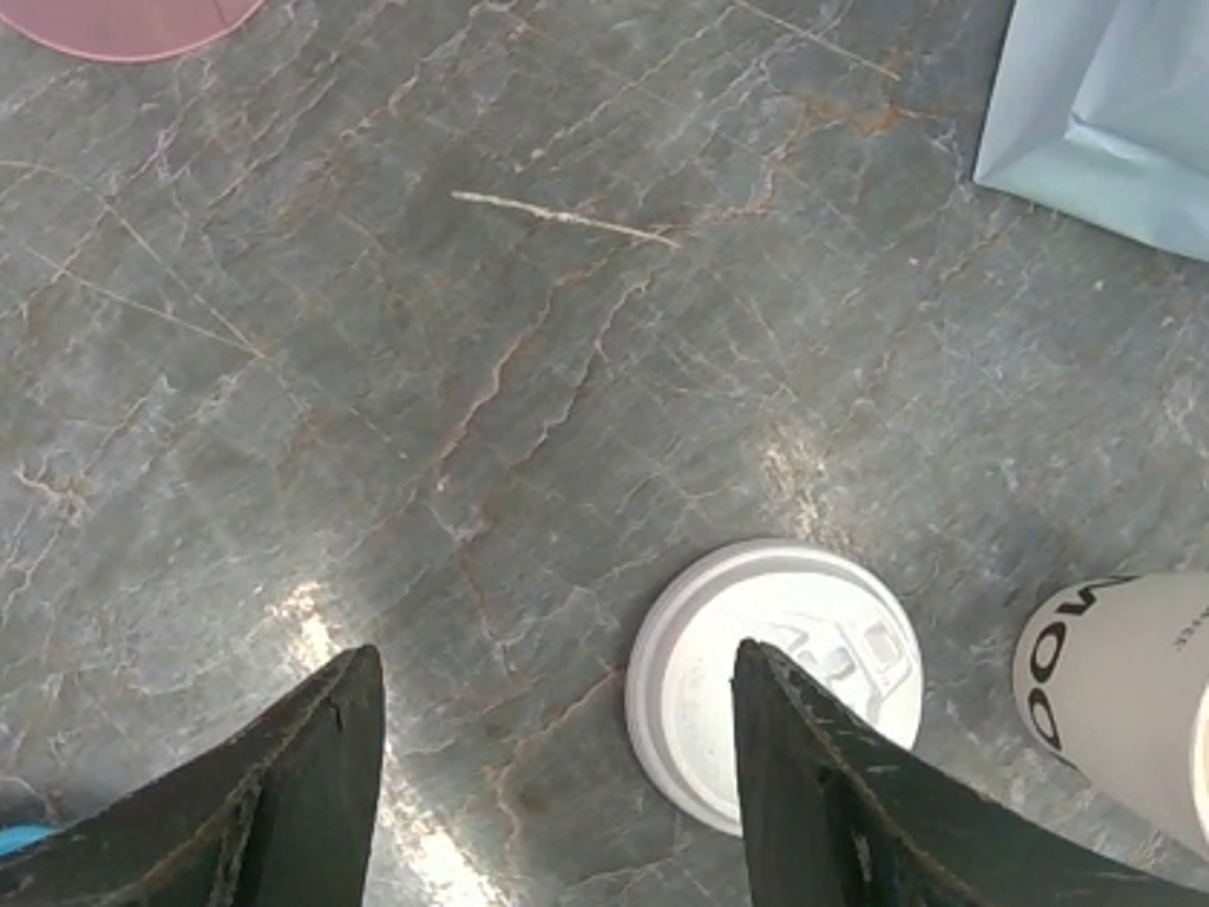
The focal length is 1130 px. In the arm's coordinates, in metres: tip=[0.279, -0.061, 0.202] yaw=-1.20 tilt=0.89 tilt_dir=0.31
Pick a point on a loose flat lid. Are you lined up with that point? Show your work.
Loose flat lid: at (703, 683)
Going straight down, the gripper lands at: (511, 596)
Offset right in the picture ≈ 0.056 m
Offset up in the picture ≈ -0.025 m
Picture right, in the arm's axes = (cos(yaw), sin(yaw)) = (cos(-1.20), sin(-1.20)) = (0.362, -0.932)
Picture up, in the arm's axes = (-sin(yaw), cos(yaw)) = (0.932, 0.362)
Move = offset right · picture right + offset up · picture up = 0.056 · (0.362, -0.932) + (-0.025) · (0.932, 0.362) = (-0.003, -0.061) m
Goal = tip + move = (0.279, -0.061) + (-0.003, -0.061) = (0.276, -0.122) m
Length of the move = √((-0.003)² + (-0.061)²) = 0.061 m
Lined up (within 0.02 m)? 0.061 ≥ 0.02, so no
